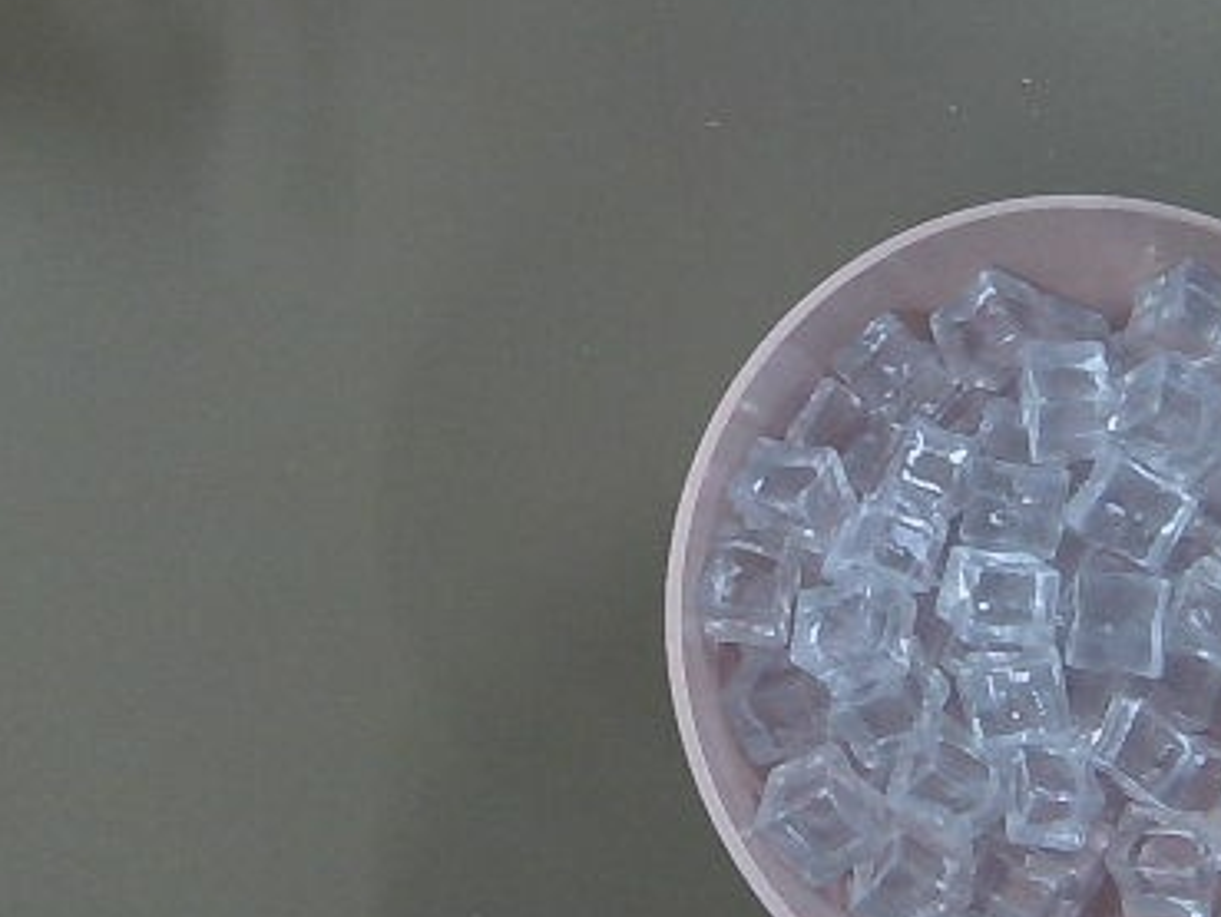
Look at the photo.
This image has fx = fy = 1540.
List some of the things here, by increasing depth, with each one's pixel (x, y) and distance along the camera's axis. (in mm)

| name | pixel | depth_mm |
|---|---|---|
| clear ice cube | [825, 819] | 369 |
| clear ice cube | [852, 633] | 379 |
| clear ice cube | [746, 584] | 379 |
| clear ice cube | [775, 713] | 380 |
| clear ice cube | [1017, 696] | 380 |
| clear ice cube | [1116, 614] | 381 |
| clear ice cube | [987, 597] | 382 |
| clear ice cube | [802, 498] | 382 |
| clear ice cube | [1130, 511] | 383 |
| clear ice cube | [1007, 508] | 385 |
| clear ice cube | [1067, 388] | 386 |

